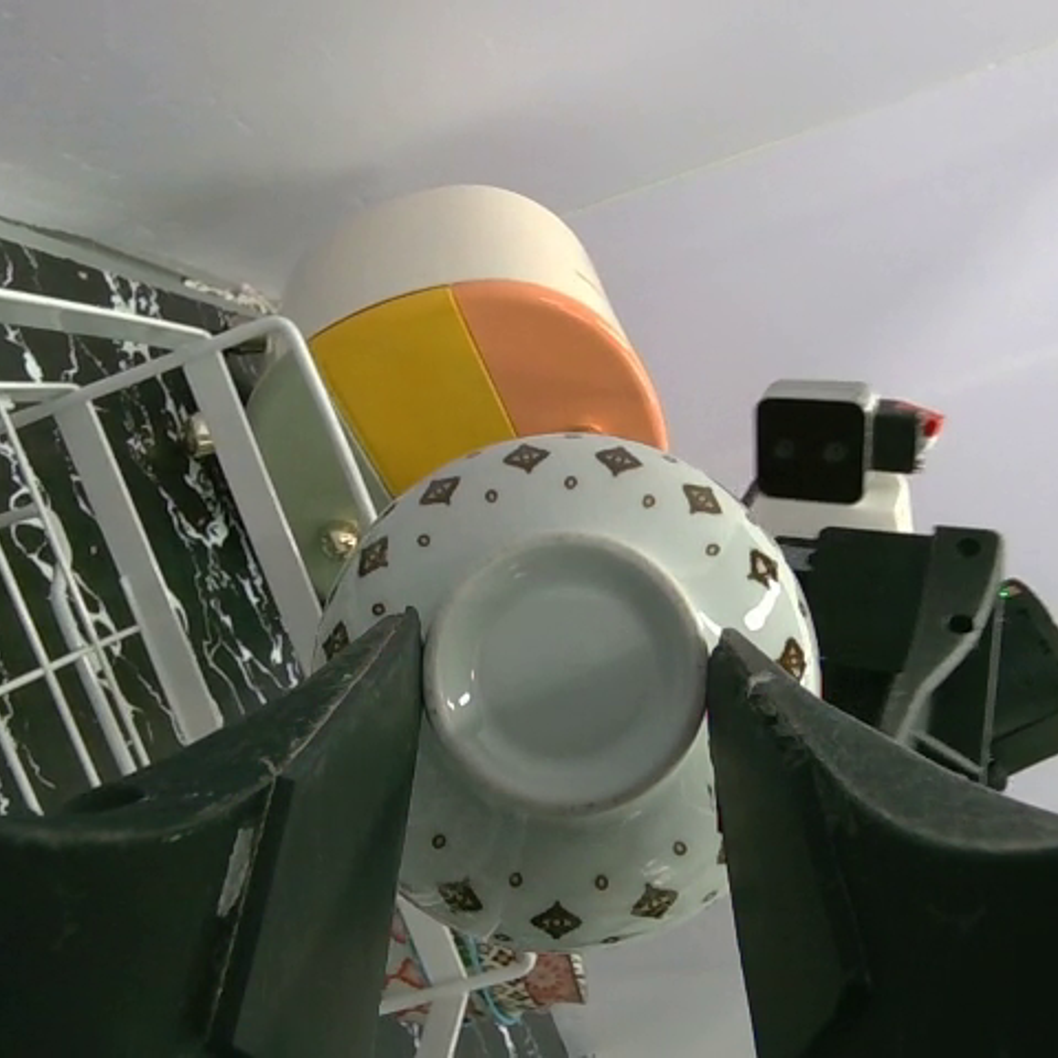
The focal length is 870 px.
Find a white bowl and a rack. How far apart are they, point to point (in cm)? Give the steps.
White bowl: at (574, 567), depth ≈ 14.8 cm
Rack: at (73, 419), depth ≈ 30.5 cm
Offset across the image ≈ 18.4 cm
Depth offset = 30.5 - 14.8 = 15.7 cm
Total distance = sqrt(offset across the image^2 + depth offset^2) = sqrt(18.4^2 + 15.7^2) = 24.2 cm
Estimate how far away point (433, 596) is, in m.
0.157
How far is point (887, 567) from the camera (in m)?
0.294
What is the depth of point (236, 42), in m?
0.370
